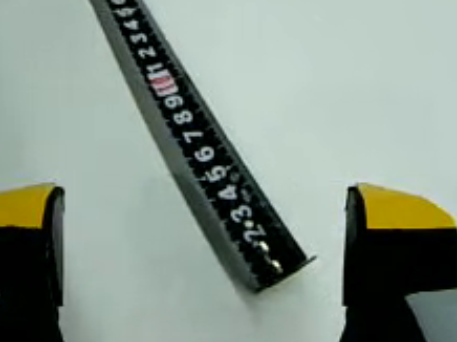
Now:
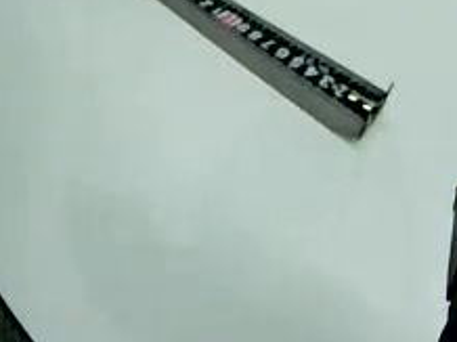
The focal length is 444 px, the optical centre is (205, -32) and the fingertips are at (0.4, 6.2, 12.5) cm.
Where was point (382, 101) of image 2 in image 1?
[302, 264]
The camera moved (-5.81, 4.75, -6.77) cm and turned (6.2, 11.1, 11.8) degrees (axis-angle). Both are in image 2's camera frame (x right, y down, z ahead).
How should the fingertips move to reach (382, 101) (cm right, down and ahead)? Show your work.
Match in image 1: (302, 264)
Lens distortion: too large to triangulate
Depth: about 20.4 cm
Right of the camera: about 8.9 cm
Down from the camera: about 6.7 cm
Offset = (right, down, depth) - fingertips = (8.9, 6.7, 20.4) - (0.4, 6.2, 12.5) = (8.5, 0.5, 7.9) cm
Between the fingers? no
